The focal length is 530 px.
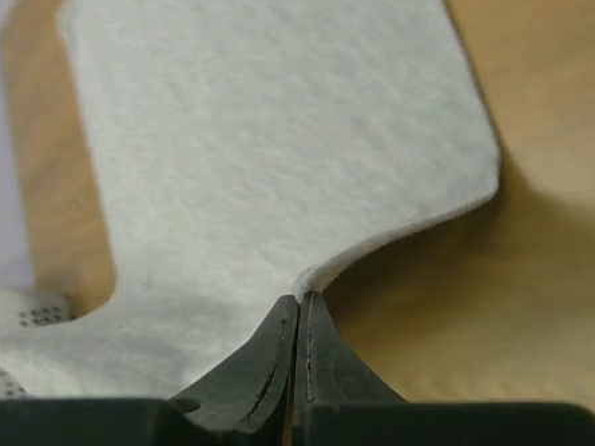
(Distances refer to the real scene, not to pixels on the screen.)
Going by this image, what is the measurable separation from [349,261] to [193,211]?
18.5 centimetres

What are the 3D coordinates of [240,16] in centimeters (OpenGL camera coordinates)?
(-4.0, 14.3, -36.9)

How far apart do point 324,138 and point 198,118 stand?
146mm

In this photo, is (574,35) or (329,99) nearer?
(574,35)

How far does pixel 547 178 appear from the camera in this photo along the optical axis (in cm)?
21.3

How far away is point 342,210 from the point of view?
307 millimetres

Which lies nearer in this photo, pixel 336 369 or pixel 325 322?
pixel 336 369

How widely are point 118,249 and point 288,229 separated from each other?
27.9 cm

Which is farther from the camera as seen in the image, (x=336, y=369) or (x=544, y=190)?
(x=544, y=190)

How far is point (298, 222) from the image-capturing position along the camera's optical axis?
33.8 centimetres

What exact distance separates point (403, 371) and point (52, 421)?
0.268 meters

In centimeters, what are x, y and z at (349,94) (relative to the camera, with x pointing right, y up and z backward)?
(2.9, 7.2, -29.6)

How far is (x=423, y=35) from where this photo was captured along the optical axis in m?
0.255

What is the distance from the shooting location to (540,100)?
0.699 ft

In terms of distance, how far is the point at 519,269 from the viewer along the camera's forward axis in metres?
0.226

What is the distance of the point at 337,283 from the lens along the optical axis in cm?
31.3

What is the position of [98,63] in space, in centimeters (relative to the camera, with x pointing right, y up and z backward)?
(-21.2, 17.0, -57.5)

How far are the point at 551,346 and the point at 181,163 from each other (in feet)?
1.065

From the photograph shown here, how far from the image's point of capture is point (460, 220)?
0.247 metres

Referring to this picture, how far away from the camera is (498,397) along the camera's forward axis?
23.9cm

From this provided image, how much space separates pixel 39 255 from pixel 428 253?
0.729 metres

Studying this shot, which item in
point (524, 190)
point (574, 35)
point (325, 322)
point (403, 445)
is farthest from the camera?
point (524, 190)

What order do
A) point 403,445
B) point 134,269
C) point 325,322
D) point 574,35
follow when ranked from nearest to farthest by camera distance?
point 403,445 → point 325,322 → point 574,35 → point 134,269
